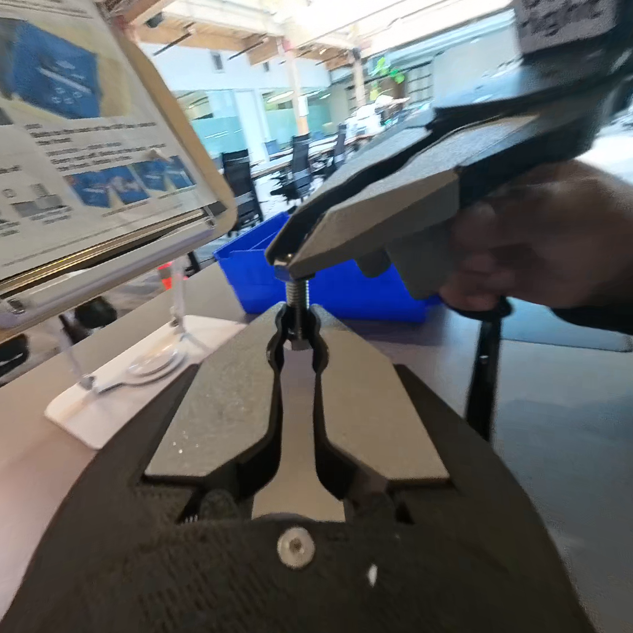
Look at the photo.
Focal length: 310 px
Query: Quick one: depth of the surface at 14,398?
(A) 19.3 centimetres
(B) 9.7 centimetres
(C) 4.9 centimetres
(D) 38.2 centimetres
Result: D
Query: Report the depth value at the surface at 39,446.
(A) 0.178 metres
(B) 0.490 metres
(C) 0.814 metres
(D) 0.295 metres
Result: D
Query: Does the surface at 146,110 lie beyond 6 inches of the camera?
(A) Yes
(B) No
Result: A
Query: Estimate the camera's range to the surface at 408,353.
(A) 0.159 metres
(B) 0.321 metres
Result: B
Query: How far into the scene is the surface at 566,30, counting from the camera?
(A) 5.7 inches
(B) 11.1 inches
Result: A
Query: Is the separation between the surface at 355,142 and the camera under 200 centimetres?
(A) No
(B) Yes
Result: A
